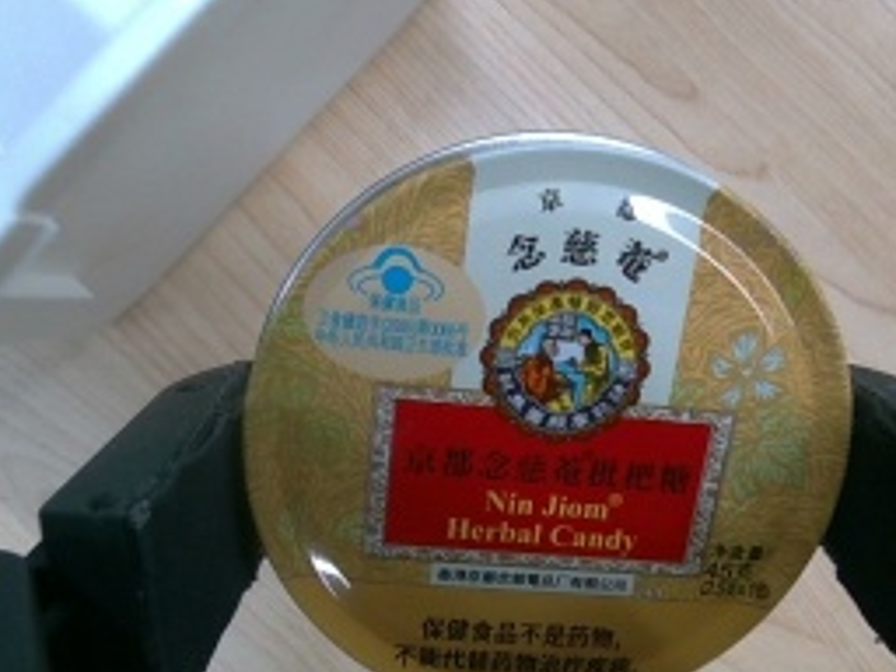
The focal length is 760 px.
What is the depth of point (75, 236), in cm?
13.6
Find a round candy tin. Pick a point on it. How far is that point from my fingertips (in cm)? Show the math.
Where the fingertips would meet: at (534, 411), depth ≈ 11.2 cm
Round candy tin: at (551, 411), depth ≈ 7.3 cm
Forward = object depth - fingertip depth = 7.3 - 11.2 = -3.9 cm
Right of the fingertips ≈ -0.1 cm
Down from the fingertips ≈ -0.2 cm
Straight-line distance = √(forward² + right² + down²) = √((-3.9)² + (-0.1)² + (-0.2)²) = 3.9 cm
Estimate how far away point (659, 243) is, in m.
0.070
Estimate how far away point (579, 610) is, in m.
0.079
